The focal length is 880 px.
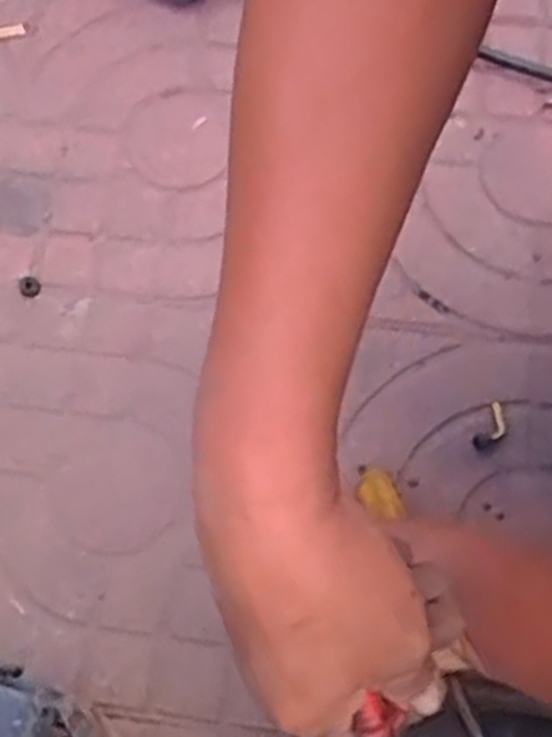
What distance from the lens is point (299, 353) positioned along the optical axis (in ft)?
0.940

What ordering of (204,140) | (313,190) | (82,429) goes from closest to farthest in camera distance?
(313,190), (82,429), (204,140)

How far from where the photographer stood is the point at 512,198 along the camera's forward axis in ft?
2.412

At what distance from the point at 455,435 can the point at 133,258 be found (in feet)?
0.948

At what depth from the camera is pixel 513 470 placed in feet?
2.170

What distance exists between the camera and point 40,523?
25.45 inches

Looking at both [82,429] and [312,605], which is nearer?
[312,605]

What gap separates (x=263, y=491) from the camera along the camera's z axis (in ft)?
0.931

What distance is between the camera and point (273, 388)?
0.286 meters

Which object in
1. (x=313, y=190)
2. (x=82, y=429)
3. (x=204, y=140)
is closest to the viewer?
(x=313, y=190)

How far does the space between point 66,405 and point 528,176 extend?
1.379 feet

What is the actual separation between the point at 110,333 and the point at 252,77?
0.417 metres

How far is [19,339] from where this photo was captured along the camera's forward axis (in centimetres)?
68.9

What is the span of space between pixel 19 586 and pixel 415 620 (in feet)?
1.305

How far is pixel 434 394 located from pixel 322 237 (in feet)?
1.360

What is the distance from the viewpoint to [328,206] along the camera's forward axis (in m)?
0.281

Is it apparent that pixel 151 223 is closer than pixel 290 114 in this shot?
No

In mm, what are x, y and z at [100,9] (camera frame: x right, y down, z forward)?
(-164, -334, 795)

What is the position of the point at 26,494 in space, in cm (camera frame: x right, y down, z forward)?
(-18.5, 9.2, 65.1)

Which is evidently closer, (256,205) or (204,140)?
(256,205)

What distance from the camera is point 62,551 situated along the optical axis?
25.15 inches

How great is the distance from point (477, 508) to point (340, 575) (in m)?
0.381

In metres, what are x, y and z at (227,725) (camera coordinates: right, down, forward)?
(-0.033, 0.235, 0.602)
